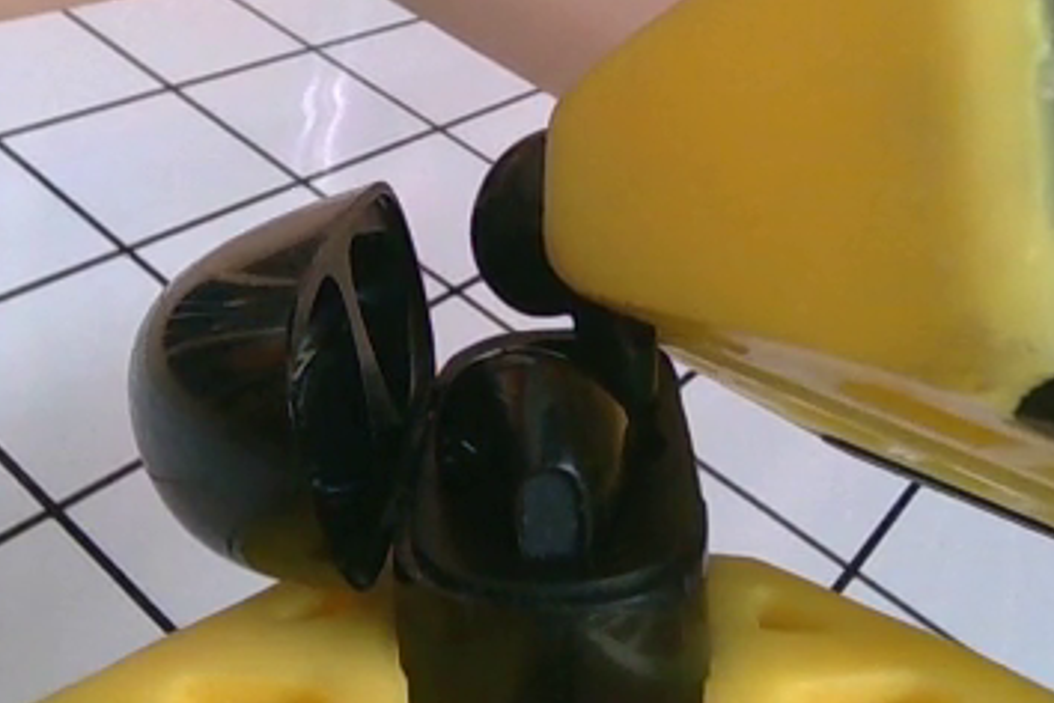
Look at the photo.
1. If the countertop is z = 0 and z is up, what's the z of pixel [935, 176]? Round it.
Pixel [935, 176] is 29cm above the countertop.
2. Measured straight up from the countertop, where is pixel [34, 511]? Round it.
Pixel [34, 511] is 0cm above the countertop.
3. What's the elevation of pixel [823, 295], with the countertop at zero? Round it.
Relative to the countertop, the height of pixel [823, 295] is 28cm.
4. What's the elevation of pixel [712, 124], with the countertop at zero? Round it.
Pixel [712, 124] is 28cm above the countertop.
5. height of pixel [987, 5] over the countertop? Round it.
Relative to the countertop, the height of pixel [987, 5] is 30cm.
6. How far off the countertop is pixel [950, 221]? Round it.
Pixel [950, 221] is 29cm above the countertop.
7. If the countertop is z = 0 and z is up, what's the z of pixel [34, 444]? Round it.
Pixel [34, 444] is 0cm above the countertop.
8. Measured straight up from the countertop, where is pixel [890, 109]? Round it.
Measured up from the countertop, pixel [890, 109] is at 29cm.
